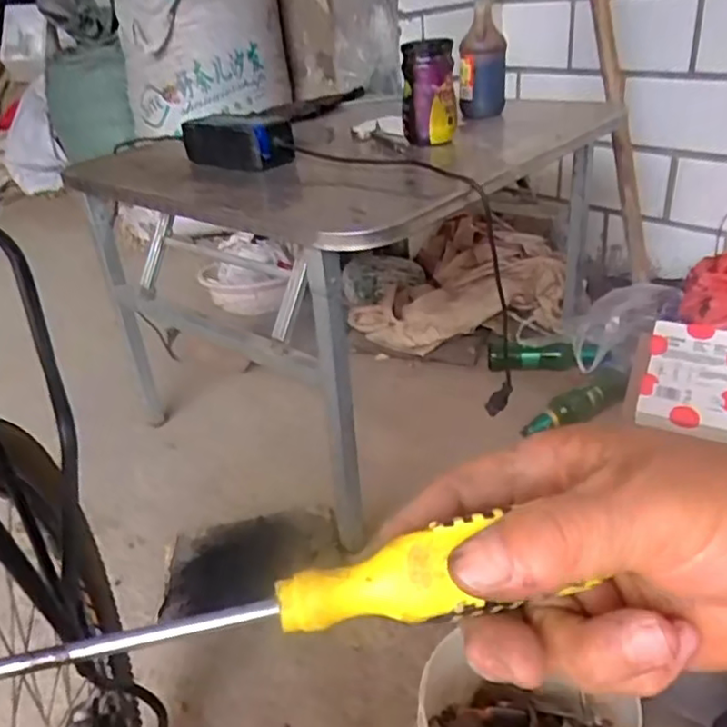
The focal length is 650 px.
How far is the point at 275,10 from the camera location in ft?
5.951

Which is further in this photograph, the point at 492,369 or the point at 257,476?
the point at 492,369

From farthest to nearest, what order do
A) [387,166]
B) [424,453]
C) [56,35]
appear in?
1. [56,35]
2. [424,453]
3. [387,166]

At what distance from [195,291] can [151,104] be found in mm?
624

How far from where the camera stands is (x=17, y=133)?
8.155ft

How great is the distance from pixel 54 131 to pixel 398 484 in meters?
2.022

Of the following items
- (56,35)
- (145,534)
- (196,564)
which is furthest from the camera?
(56,35)

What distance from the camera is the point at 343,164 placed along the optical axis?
0.939m

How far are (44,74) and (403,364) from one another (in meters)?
1.949

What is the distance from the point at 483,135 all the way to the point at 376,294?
2.401ft

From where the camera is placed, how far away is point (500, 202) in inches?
53.53

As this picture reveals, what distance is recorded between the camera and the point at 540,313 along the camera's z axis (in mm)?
1449

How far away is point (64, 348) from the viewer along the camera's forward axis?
2030 mm

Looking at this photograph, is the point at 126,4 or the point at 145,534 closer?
the point at 145,534

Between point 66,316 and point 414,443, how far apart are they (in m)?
1.253

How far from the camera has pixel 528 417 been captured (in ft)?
4.449

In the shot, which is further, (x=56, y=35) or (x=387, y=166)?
(x=56, y=35)

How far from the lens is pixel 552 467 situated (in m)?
0.212

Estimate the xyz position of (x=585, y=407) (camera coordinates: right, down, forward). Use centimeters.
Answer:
(43.3, 8.6, 127.5)

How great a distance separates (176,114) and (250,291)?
0.570m

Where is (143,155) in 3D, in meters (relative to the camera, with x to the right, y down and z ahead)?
(-0.366, -0.345, 1.086)

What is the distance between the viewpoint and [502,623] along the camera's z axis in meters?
0.190

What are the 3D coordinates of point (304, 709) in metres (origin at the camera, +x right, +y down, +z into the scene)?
(-0.076, 0.446, 0.844)
